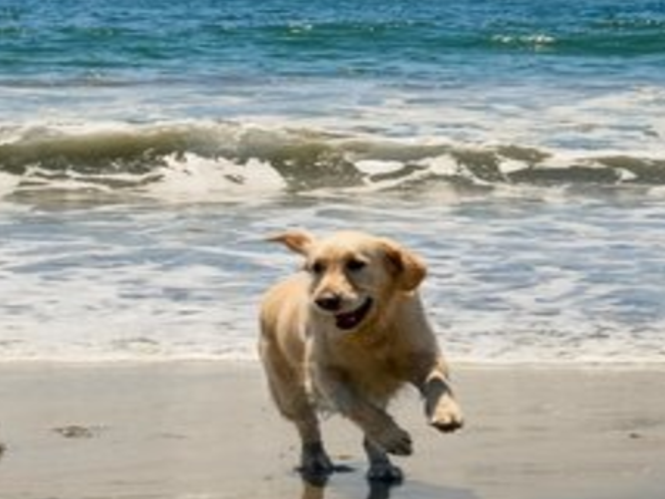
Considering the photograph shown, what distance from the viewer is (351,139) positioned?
19.1 meters

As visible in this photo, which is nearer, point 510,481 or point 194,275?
point 510,481

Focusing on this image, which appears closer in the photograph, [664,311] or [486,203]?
[664,311]

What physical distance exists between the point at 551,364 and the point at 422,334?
8.39 ft

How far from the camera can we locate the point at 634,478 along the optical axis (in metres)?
6.45

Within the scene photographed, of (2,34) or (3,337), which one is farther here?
(2,34)

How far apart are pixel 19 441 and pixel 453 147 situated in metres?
11.4

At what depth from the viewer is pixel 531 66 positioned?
31227 mm

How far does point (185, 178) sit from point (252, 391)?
925 centimetres

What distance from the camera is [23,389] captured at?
799 centimetres

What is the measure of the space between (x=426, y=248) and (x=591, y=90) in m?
14.5

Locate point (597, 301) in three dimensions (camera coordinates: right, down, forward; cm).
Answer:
(136, 27, 1035)

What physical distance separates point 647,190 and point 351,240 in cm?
1041

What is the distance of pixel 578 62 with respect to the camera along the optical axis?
3239 centimetres

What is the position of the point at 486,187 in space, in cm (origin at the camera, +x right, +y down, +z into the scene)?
(125, -51, 1632)

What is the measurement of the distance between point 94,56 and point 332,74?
5891 millimetres

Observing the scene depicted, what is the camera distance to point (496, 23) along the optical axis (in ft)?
154

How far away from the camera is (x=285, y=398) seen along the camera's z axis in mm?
6729

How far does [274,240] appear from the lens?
637 centimetres

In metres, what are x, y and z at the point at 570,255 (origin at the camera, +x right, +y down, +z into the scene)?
(1.42, 0.04, 12.01)

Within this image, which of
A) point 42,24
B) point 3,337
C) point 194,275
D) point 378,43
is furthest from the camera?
point 42,24

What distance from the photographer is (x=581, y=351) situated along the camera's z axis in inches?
358

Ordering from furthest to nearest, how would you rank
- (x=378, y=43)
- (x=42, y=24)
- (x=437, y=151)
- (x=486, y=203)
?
(x=42, y=24) → (x=378, y=43) → (x=437, y=151) → (x=486, y=203)
